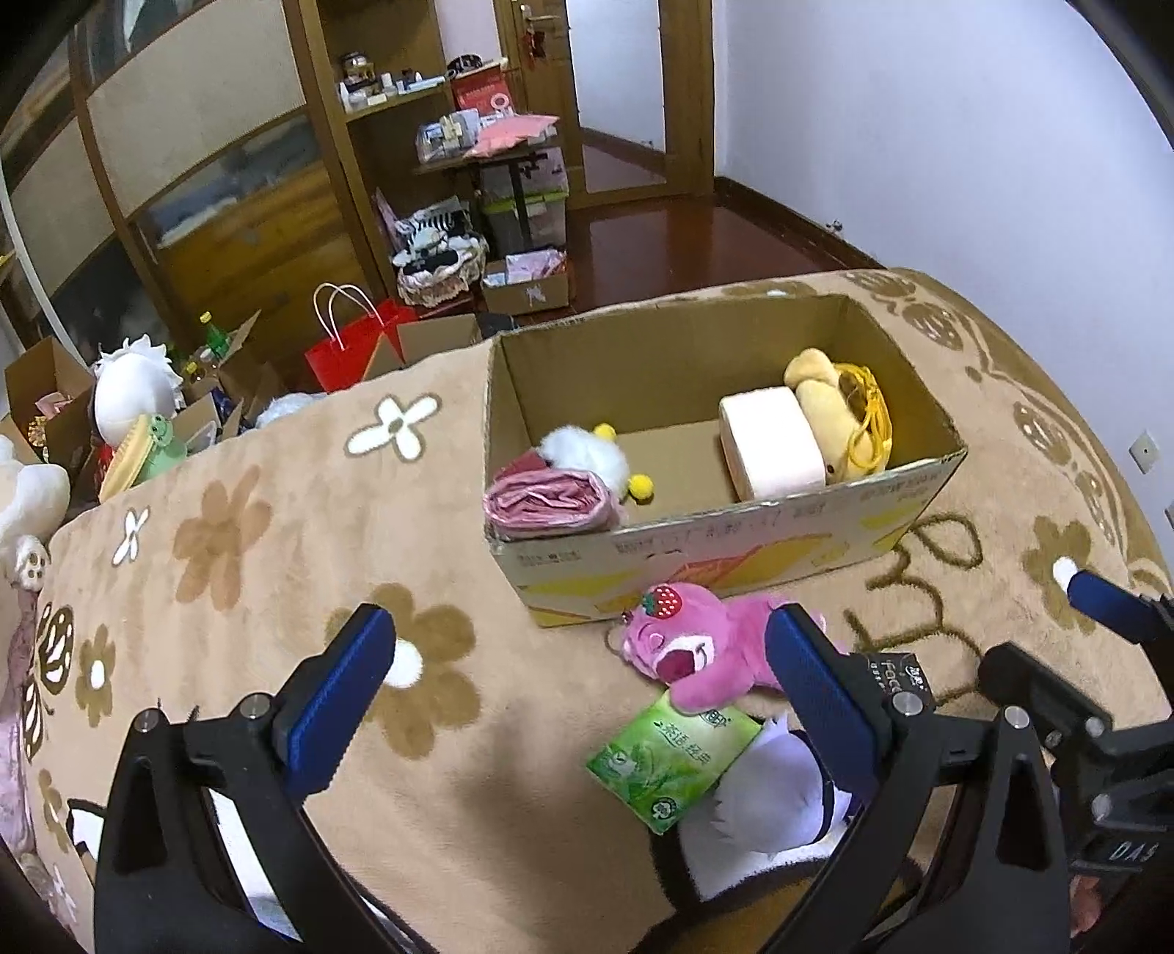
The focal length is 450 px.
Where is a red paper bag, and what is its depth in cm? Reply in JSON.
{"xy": [353, 353], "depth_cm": 75.1}
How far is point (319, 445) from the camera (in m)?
0.379
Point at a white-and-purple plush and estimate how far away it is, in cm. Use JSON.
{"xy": [764, 800], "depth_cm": 15.6}
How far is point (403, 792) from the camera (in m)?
0.201
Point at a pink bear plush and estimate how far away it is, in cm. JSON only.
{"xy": [690, 650], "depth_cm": 19.4}
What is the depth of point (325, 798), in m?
0.195
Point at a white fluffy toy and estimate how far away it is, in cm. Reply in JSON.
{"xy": [584, 452], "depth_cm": 27.2}
